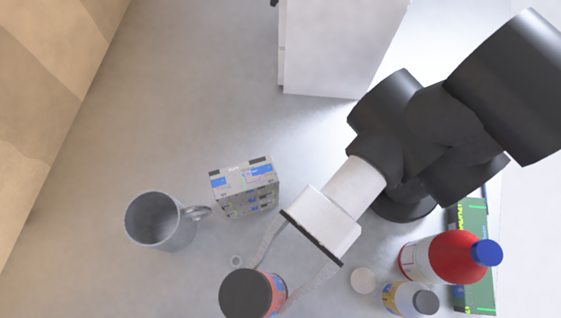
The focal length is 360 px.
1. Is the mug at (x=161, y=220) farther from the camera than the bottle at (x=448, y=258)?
Yep
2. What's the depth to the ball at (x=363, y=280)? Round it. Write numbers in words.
Fifty-five centimetres
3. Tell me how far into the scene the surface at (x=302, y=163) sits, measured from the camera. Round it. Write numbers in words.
Sixty-five centimetres
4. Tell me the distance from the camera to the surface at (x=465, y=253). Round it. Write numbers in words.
Forty-two centimetres
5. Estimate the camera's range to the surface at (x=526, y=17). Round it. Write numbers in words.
Thirty centimetres
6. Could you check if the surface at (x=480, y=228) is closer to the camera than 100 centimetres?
Yep
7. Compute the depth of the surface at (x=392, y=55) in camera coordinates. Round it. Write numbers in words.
Seventy-two centimetres
